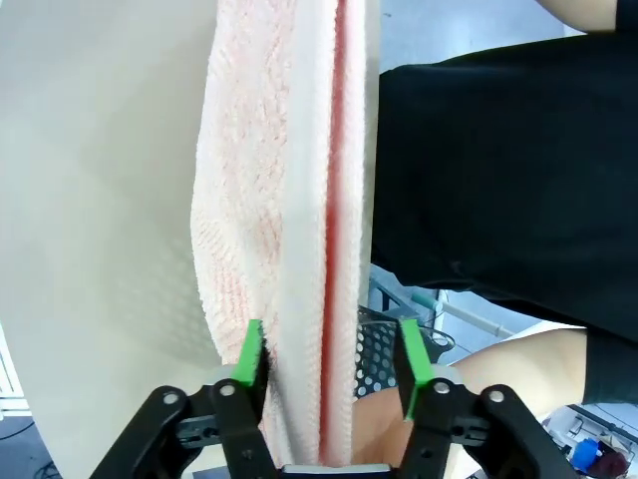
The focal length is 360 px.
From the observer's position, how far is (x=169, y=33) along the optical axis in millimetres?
390

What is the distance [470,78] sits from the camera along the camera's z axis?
0.46 meters

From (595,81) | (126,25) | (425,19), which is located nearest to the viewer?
(595,81)

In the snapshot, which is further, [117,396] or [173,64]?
[117,396]

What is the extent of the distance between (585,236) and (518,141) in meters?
0.14

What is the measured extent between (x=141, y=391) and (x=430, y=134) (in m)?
0.59

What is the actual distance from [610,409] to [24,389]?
620.2 cm

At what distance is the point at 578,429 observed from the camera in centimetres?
394.2

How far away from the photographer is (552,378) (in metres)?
0.33

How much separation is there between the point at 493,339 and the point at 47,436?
85.81 inches

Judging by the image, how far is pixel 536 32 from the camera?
2.08m

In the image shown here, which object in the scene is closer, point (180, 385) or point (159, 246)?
point (159, 246)

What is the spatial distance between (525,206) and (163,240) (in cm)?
46.8

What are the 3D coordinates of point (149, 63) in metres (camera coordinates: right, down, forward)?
(-0.221, -0.236, 0.389)

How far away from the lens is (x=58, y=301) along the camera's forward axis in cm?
39.3

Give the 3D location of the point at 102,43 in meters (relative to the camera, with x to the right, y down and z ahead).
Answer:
(-0.280, -0.260, 0.351)

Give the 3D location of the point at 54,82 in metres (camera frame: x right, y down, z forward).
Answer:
(-0.336, -0.207, 0.333)

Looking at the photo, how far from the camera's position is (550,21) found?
2.16m

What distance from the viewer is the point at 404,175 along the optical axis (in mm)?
565

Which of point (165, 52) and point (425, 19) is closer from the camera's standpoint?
point (165, 52)

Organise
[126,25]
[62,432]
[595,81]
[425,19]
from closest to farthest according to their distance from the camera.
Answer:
1. [595,81]
2. [126,25]
3. [62,432]
4. [425,19]

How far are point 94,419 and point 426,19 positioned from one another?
2098mm

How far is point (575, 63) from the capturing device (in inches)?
12.79
